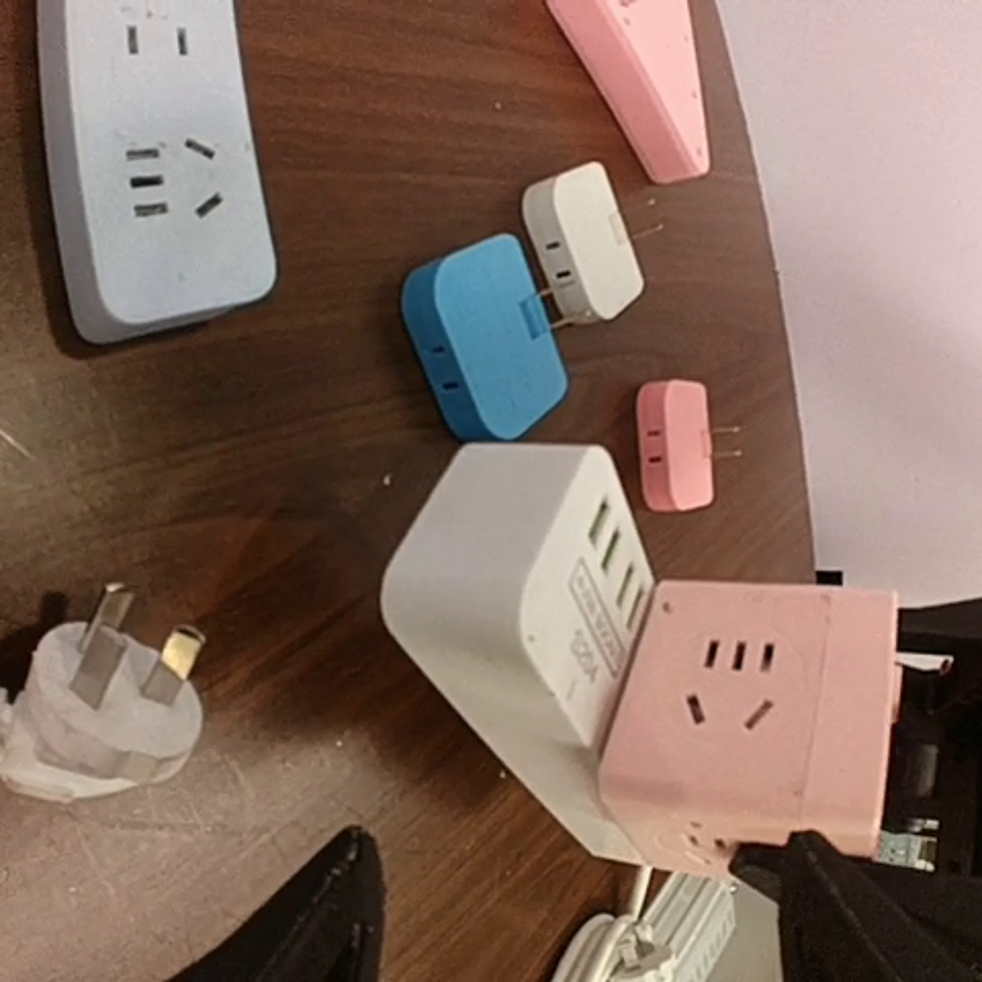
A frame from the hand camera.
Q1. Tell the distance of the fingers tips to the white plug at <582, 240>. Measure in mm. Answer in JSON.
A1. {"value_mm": 237}

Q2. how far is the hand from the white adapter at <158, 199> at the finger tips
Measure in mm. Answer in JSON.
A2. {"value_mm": 147}

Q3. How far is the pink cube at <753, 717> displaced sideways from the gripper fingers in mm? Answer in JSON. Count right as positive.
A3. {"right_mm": 35}

